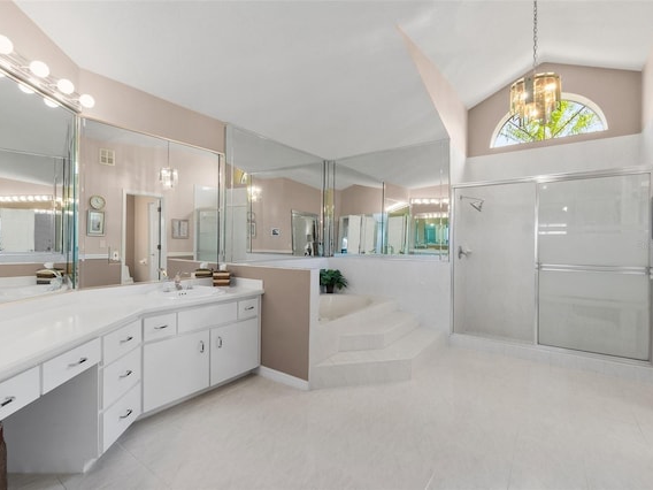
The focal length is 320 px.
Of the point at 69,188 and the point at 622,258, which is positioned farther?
the point at 622,258

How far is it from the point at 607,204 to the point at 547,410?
234 cm

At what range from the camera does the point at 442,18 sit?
2.69m

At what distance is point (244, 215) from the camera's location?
3.51 m

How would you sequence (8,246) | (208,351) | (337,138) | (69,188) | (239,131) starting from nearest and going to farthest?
1. (8,246)
2. (69,188)
3. (208,351)
4. (239,131)
5. (337,138)

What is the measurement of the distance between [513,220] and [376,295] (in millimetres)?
1969

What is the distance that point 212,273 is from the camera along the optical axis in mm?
2968

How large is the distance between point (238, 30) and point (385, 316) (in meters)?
3.10

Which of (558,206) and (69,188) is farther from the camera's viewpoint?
(558,206)

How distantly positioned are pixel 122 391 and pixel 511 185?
4536mm

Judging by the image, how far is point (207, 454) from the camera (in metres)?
1.76

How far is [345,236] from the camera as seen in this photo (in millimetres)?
4673

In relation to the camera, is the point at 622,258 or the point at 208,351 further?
the point at 622,258

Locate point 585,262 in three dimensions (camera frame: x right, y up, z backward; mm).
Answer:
(2795, -193, -3624)

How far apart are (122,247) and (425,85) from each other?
305 cm

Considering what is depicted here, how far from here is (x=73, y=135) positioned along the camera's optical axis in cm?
206

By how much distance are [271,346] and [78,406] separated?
1.43 metres

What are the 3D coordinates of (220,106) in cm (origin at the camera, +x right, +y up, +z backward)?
(-100, 129, -294)

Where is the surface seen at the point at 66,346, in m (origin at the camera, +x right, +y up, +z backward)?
(-1.12, -0.44, -1.31)

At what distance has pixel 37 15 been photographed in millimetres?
1712

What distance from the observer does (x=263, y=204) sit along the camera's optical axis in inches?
149

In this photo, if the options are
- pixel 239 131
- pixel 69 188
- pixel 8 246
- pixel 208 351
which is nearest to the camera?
pixel 8 246

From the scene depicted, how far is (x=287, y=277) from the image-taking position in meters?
2.66
